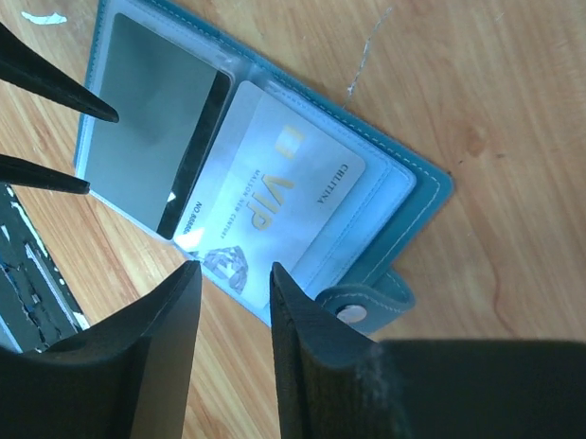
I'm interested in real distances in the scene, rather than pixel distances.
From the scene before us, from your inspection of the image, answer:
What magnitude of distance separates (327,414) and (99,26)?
0.583 ft

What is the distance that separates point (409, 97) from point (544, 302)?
80 mm

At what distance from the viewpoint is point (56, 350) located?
6.8 centimetres

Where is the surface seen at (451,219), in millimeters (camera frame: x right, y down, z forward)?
(53, 0, 145)

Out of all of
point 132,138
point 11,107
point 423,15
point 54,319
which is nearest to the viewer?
point 423,15

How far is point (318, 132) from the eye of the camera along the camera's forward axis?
143 millimetres

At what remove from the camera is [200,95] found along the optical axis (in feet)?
0.50

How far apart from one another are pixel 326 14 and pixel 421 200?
0.228 ft

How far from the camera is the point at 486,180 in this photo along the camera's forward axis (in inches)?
5.34

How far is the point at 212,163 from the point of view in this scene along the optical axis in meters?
0.16

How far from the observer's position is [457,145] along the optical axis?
13.5 cm

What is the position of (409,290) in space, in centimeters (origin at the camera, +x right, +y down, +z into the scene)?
(4.3, 2.7, 15.9)

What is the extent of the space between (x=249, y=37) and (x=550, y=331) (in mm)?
146

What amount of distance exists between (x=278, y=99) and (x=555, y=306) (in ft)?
0.38

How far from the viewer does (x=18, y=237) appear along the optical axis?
27.5 centimetres

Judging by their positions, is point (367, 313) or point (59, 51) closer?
point (367, 313)

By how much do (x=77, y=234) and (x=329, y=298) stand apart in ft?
0.59

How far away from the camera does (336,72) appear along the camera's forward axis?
0.14 meters

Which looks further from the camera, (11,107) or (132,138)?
(11,107)

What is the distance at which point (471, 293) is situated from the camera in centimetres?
15.1

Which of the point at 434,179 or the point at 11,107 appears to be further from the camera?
the point at 11,107

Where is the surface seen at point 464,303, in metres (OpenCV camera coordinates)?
(0.061, 0.030, 0.154)

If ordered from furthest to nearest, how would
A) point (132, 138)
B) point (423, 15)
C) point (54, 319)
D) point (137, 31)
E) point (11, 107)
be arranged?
point (54, 319) > point (11, 107) > point (132, 138) > point (137, 31) > point (423, 15)
